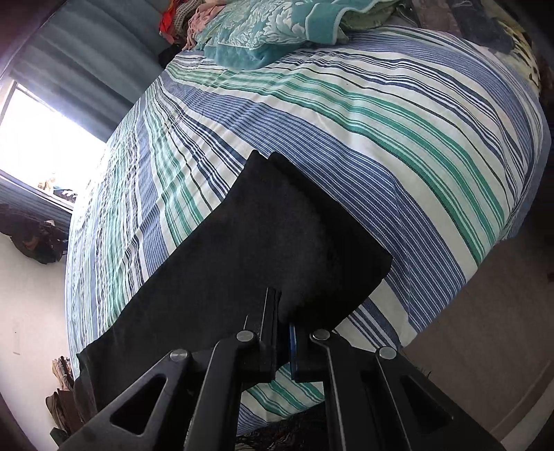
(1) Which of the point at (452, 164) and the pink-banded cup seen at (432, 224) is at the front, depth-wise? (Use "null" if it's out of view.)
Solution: null
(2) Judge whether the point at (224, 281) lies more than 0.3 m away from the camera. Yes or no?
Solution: No
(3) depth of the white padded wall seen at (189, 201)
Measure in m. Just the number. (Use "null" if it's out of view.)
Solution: null
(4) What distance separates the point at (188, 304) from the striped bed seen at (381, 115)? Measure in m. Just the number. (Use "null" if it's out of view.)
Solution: 0.239
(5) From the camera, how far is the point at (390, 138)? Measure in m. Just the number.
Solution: 0.134
